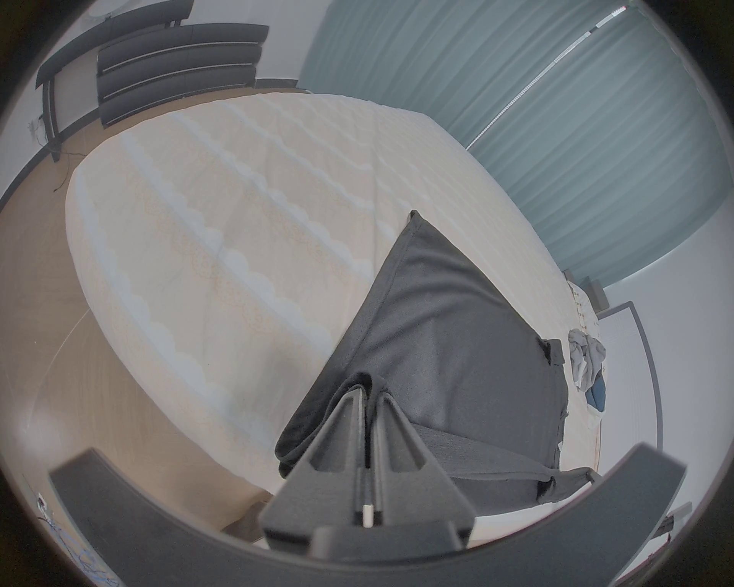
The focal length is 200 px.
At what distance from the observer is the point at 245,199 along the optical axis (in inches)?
6.17

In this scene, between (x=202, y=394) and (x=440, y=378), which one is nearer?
(x=202, y=394)

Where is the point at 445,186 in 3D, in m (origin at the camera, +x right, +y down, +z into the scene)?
(0.184, -0.249, 0.405)

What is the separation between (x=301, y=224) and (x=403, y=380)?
6.64 inches

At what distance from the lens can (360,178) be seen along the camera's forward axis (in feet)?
0.825

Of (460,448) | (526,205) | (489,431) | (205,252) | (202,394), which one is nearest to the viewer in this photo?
(202,394)

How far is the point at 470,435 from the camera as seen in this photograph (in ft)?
0.544

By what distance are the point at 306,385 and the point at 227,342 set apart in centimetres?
6.2

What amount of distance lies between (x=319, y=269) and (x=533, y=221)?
1.751 meters

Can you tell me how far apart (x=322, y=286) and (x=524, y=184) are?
1.663m

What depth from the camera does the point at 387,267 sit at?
0.663 feet

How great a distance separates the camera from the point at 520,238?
61.6cm

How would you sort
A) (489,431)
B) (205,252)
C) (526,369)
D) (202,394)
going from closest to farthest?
(202,394), (205,252), (489,431), (526,369)

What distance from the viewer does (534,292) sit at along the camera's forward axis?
0.448 meters

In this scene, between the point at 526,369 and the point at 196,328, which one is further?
the point at 526,369

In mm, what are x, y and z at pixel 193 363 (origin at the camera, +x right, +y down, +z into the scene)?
(-111, 45, 99)

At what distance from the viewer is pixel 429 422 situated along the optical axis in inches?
5.98

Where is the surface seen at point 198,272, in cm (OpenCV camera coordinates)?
(-12.1, -1.6, 11.8)

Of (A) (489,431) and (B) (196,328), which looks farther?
(A) (489,431)

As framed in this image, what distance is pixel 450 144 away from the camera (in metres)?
0.758

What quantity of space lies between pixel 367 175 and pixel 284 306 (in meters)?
0.227

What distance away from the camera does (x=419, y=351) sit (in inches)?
7.10

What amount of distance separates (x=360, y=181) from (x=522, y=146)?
150.5cm
